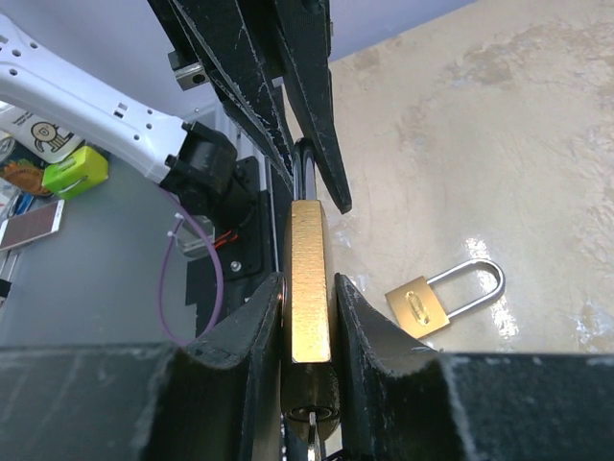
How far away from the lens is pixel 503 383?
32mm

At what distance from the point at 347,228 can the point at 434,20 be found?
1.251ft

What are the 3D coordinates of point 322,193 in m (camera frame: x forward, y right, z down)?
(0.493, 0.011, -0.056)

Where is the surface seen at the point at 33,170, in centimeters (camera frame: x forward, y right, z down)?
(68.8, -52.0, -12.2)

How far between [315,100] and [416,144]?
0.38 m

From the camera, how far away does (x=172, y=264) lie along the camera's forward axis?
0.54 metres

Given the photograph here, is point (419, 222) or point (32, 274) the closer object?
point (419, 222)

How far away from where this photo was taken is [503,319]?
1.167 ft

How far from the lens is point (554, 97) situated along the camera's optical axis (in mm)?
446

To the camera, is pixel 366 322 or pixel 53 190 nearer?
pixel 366 322

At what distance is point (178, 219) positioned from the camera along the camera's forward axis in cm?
57.0

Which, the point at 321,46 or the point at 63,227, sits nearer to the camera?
the point at 321,46

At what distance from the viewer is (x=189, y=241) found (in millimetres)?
542

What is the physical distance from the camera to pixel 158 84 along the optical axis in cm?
66.7

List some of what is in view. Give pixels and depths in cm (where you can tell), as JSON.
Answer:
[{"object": "key", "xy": [313, 438]}, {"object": "brass padlock", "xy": [309, 279], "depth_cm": 9.3}]

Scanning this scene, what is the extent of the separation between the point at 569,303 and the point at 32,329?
72.6 centimetres

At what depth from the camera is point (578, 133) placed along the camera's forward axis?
0.41 metres

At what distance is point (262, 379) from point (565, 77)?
0.54 metres
